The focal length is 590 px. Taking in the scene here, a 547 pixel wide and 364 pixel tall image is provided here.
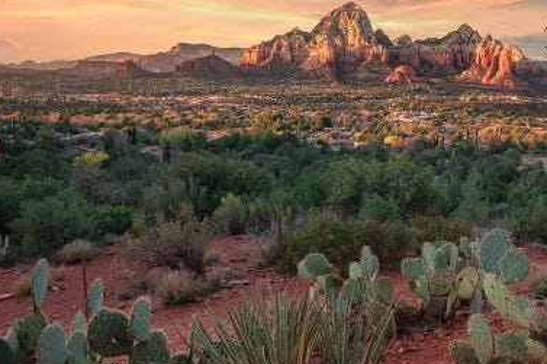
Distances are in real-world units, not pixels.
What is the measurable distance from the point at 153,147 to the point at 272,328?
139 feet

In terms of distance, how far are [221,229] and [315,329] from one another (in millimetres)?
11269

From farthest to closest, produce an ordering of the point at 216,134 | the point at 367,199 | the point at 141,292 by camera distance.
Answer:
the point at 216,134 > the point at 367,199 > the point at 141,292

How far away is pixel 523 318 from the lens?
397cm

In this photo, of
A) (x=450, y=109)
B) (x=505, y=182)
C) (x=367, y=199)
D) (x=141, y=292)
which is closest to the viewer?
(x=141, y=292)

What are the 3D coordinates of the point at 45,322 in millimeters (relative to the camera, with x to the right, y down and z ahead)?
(-1667, 1026, 4796)

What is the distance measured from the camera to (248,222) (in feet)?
49.6

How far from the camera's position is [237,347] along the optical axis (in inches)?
156

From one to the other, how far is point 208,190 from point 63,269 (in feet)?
21.4

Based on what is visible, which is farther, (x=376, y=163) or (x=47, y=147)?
(x=47, y=147)

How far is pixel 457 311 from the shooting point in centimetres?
694

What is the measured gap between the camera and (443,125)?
58.4m

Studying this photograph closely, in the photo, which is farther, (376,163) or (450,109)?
(450,109)

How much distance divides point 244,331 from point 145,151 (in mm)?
37017

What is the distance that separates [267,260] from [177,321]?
9.05 feet

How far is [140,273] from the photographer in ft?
36.6

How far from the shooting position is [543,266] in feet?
30.7

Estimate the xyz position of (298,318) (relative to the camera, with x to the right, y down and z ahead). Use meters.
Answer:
(0.18, 0.89, 4.03)

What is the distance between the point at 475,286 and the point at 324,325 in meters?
2.84

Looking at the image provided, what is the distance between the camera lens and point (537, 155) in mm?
40773

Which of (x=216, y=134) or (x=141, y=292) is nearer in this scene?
(x=141, y=292)

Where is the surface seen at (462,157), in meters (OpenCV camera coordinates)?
(11.19, -1.44, 33.68)

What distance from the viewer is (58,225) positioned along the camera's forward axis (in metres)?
14.2
